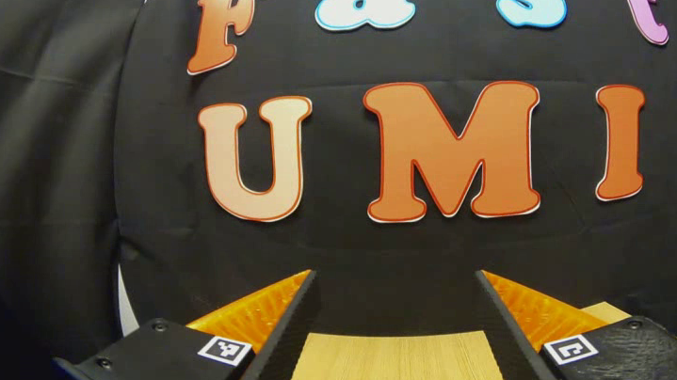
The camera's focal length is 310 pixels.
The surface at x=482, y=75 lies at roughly 20.4 in from the camera.
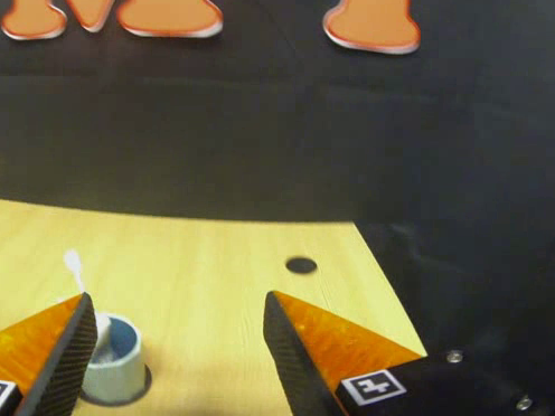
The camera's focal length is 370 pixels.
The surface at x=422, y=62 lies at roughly 19.7 in from the camera.
